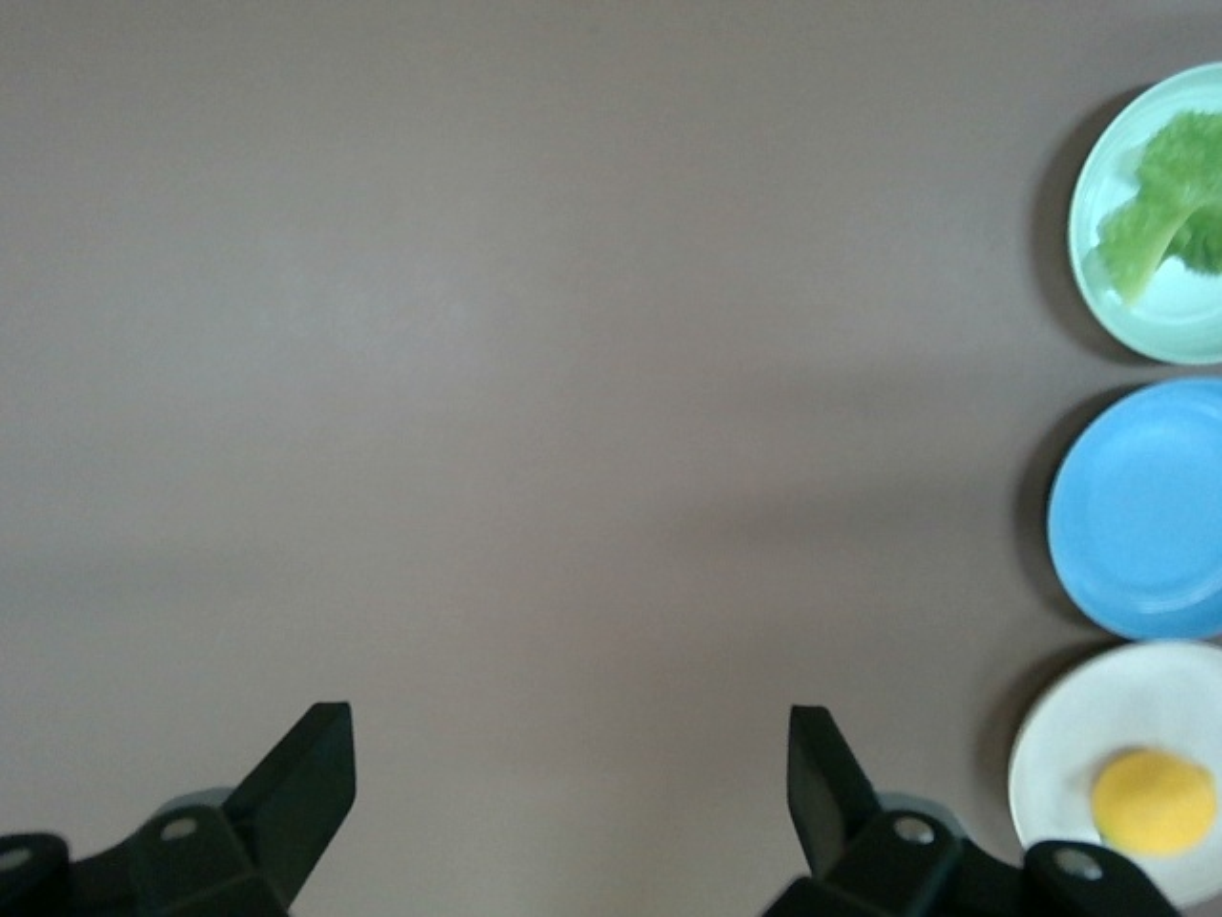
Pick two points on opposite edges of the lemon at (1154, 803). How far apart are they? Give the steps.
True span ≈ 7.6 cm
Opposite edges: (1154, 749), (1154, 854)
Span in pixels = 854 - 749 = 105 px
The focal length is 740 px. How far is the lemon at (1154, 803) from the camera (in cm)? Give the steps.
Depth = focal length · true span / span in pixels = 740 · 7.6 / 105 = 53.6 cm
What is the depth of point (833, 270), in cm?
53.4
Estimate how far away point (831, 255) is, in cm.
53.3
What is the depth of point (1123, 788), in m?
0.565
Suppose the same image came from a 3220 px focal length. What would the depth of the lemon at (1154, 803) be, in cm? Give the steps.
Depth = focal length · true span / span in pixels = 3220 · 7.6 / 105 = 233.1 cm
